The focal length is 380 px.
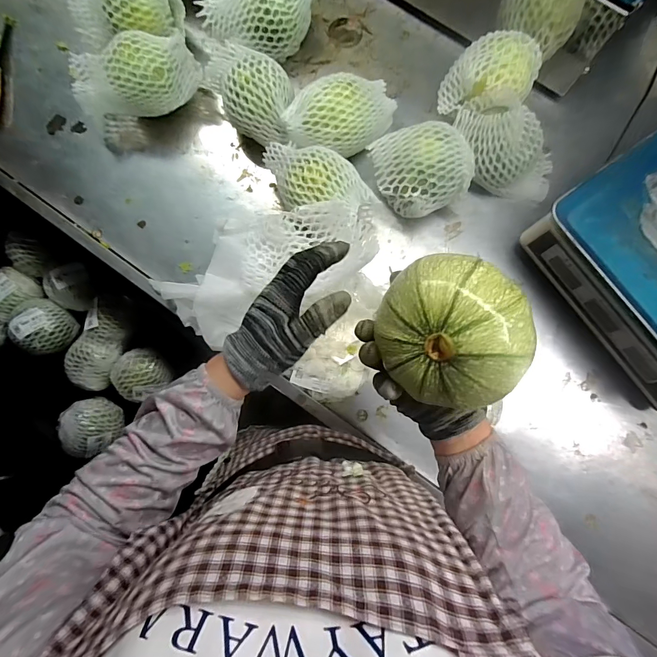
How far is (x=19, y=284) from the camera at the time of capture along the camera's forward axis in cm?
73.7

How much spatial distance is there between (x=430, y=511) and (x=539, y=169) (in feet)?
1.821

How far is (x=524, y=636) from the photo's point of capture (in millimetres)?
181

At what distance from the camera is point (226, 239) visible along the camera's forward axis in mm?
527

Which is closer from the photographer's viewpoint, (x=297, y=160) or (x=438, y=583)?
(x=438, y=583)

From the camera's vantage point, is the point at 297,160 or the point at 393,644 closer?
the point at 393,644

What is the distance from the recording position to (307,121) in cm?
53.3

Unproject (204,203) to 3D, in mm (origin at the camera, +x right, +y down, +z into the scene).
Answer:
(-198, -199, 597)

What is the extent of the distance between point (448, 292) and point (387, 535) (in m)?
0.159

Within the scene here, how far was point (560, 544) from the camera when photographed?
329 mm

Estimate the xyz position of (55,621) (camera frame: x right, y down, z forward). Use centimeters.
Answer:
(-16.4, 17.5, 22.5)

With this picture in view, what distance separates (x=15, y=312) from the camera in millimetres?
719

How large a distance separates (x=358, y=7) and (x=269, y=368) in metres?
0.672

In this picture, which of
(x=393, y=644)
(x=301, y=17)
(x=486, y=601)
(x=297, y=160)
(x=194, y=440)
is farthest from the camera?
(x=301, y=17)

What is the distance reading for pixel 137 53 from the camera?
53.6 centimetres

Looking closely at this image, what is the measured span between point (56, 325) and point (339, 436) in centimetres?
61.1

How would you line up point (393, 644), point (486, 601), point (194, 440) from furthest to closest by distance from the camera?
1. point (194, 440)
2. point (486, 601)
3. point (393, 644)

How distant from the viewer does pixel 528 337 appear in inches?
9.85

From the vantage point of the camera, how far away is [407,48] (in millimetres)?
626

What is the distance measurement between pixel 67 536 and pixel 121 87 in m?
0.585

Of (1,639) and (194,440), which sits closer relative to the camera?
(1,639)

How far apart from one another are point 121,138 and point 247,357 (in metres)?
0.539

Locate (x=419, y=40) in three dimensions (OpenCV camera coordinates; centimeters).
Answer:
(15.2, -47.9, 62.6)
